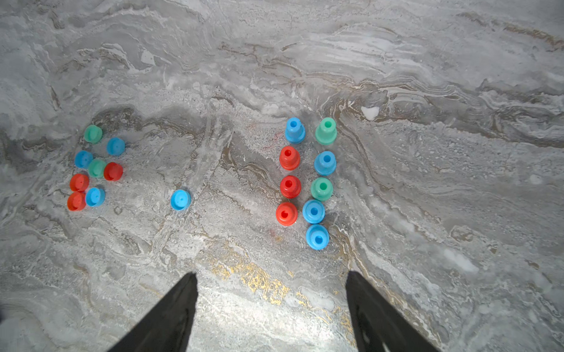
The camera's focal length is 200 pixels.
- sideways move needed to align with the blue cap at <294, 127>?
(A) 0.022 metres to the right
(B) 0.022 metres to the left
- A
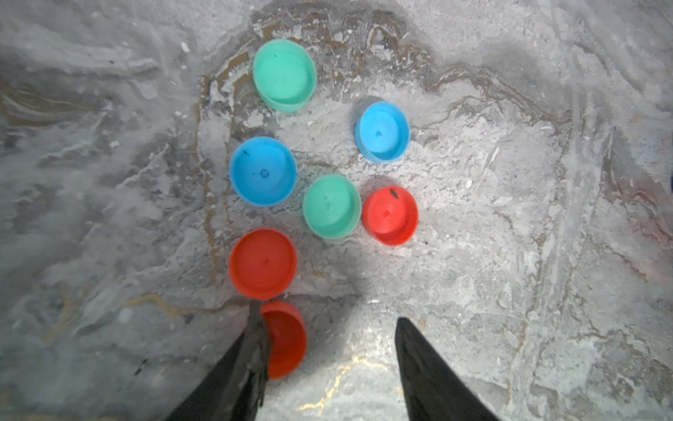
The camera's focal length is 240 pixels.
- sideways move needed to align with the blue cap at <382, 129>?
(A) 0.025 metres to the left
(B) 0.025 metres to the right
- B
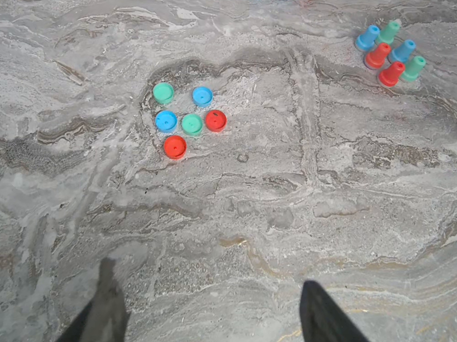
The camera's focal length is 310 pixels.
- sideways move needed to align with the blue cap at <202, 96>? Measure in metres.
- 0.013 metres to the left
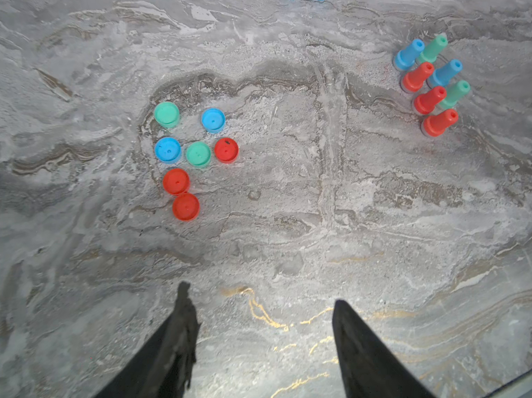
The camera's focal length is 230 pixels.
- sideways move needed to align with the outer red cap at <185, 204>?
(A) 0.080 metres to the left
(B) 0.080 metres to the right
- A
